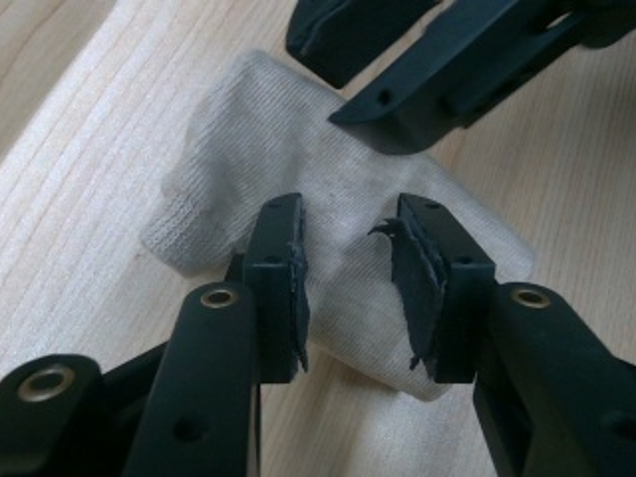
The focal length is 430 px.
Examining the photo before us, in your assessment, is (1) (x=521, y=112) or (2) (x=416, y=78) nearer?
(2) (x=416, y=78)

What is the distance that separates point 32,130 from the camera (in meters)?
0.131

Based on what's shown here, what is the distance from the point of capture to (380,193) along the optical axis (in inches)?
4.03

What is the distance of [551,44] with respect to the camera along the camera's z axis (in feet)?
0.246

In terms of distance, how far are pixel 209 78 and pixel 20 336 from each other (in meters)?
0.095

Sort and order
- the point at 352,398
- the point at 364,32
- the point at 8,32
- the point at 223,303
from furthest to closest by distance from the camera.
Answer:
the point at 8,32 > the point at 352,398 > the point at 364,32 > the point at 223,303

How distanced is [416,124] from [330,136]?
22mm

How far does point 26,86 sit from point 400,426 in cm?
15.3

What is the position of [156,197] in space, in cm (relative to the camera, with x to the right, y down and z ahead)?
(-4.9, -1.2, 13.0)

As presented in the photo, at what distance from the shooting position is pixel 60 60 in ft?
0.457

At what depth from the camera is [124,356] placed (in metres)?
0.116

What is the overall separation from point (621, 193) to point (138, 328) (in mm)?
164

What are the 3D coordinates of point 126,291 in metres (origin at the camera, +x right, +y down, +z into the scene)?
(-0.054, 0.015, 0.121)

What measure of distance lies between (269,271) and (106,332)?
2.78 inches

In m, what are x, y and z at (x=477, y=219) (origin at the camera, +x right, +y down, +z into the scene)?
(0.040, -0.005, 0.108)

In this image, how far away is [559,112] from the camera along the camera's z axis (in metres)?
0.157

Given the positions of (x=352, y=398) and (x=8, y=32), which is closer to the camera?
(x=352, y=398)

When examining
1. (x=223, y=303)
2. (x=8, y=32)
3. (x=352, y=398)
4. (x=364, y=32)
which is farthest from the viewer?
(x=8, y=32)

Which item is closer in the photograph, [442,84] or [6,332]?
[442,84]

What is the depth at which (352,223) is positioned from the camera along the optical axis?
0.100 metres

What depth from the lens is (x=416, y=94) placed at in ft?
0.267

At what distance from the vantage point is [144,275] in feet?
0.402

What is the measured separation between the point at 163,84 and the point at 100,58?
0.075 feet
